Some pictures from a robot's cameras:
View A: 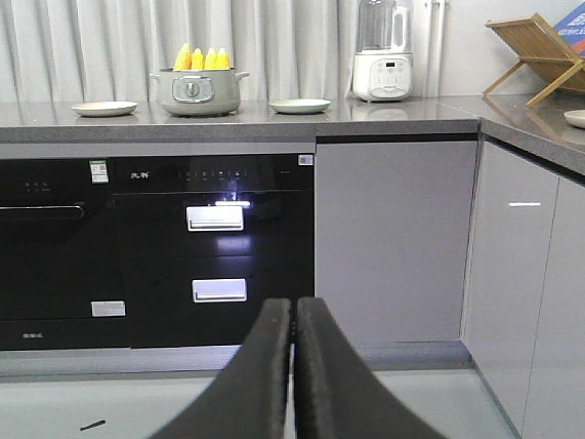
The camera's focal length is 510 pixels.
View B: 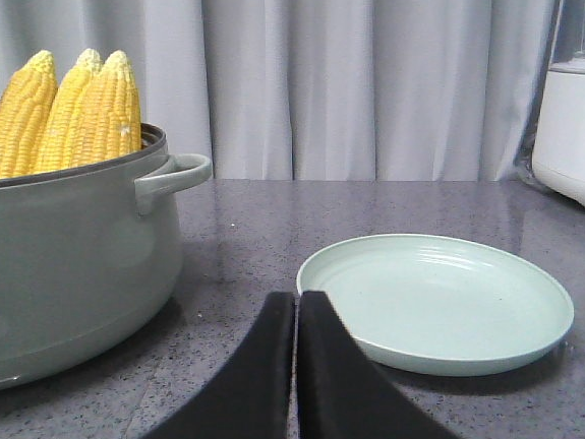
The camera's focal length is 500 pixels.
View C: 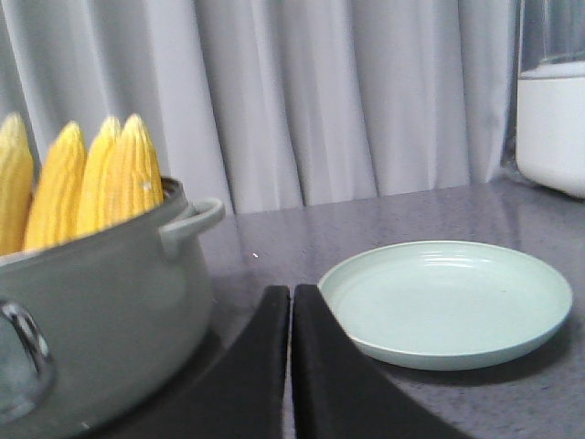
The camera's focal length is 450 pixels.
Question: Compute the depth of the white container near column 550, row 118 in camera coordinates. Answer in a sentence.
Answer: The camera is 0.60 metres from the white container near column 550, row 118.

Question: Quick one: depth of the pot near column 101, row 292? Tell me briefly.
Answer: Roughly 0.29 metres from the viewpoint.

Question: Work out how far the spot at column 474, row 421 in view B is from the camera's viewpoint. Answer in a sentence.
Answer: The camera is 0.29 metres from the spot at column 474, row 421 in view B.

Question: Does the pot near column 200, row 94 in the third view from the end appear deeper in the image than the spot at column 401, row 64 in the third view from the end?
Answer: Nope.

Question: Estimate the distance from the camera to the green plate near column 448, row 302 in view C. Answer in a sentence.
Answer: I'd estimate 0.39 metres.

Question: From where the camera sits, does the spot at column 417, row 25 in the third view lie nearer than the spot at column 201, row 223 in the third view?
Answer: Nope.

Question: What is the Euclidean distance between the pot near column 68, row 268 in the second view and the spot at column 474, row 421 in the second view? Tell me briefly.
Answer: 0.24 metres or so.

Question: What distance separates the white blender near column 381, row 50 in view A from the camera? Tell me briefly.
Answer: Roughly 1.78 metres from the viewpoint.

